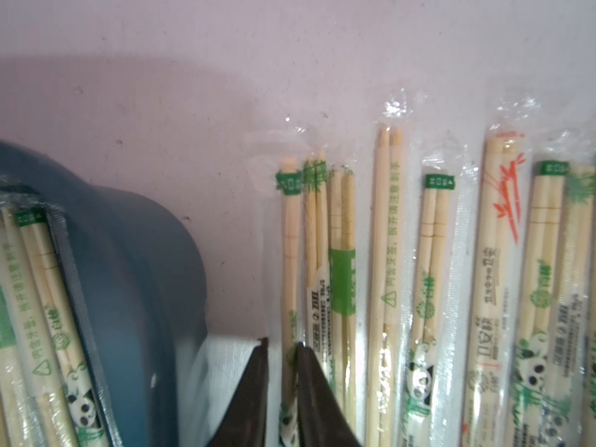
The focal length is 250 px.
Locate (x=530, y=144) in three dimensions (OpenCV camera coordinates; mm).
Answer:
(101, -32, 116)

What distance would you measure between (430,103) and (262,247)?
0.095 metres

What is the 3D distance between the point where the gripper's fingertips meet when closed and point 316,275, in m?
0.037

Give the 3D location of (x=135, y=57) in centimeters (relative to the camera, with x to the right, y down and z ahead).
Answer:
(-7.3, -6.9, 10.5)

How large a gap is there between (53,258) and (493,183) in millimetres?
199

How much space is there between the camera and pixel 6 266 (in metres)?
0.101

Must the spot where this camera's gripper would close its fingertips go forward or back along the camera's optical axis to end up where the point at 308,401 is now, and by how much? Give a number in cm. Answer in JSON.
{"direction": "back", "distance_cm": 2.8}

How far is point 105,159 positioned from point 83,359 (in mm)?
88

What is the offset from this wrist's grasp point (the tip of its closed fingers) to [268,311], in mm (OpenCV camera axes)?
(-7, -11, 21)

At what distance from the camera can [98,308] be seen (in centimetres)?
10.8

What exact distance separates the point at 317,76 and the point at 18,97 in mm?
137

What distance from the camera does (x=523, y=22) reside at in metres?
0.114

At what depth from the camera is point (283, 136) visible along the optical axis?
0.365 feet

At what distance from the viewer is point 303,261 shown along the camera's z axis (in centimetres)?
11.6

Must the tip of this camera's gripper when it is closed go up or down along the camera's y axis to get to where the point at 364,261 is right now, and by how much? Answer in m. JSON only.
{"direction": "up", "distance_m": 0.033}

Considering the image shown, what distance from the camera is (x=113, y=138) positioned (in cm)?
10.7

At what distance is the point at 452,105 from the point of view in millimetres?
114

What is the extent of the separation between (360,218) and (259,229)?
0.150 ft

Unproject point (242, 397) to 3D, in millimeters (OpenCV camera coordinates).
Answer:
(-16, 45, 69)

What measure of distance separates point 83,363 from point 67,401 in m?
0.018

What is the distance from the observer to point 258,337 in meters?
0.118

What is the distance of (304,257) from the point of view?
0.115m
